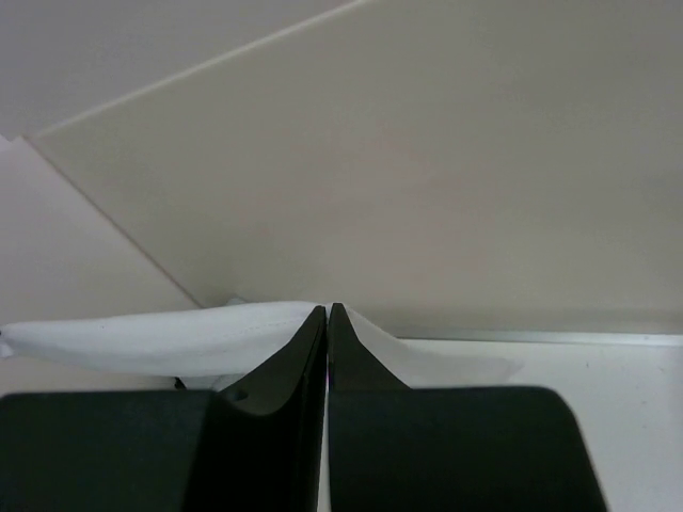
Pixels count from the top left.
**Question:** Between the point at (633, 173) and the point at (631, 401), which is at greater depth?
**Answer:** The point at (631, 401).

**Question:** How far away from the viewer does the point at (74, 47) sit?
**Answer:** 51.1 centimeters.

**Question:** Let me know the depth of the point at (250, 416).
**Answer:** 4.1 centimeters.

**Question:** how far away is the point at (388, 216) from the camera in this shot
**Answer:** 56.7 centimeters.

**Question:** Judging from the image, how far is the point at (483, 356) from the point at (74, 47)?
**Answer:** 71.1 centimeters.

